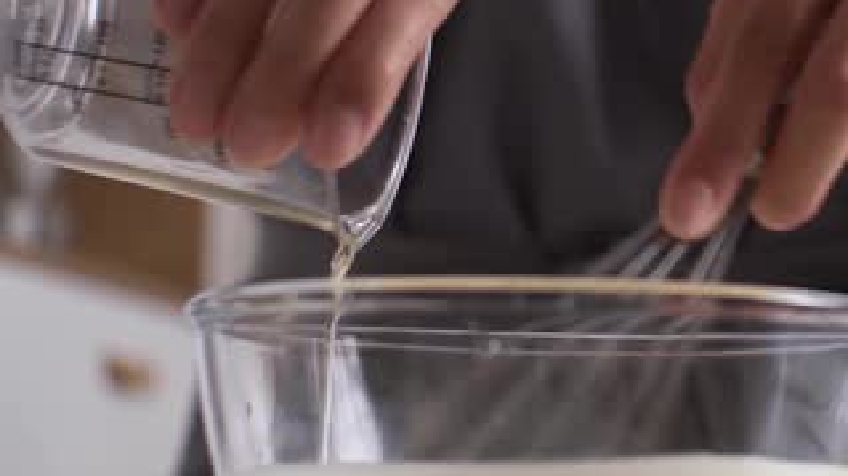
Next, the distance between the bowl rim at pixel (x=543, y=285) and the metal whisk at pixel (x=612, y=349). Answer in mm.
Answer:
56
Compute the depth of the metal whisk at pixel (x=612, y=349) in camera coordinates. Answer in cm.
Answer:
83.5
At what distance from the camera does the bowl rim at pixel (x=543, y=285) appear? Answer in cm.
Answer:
88.4
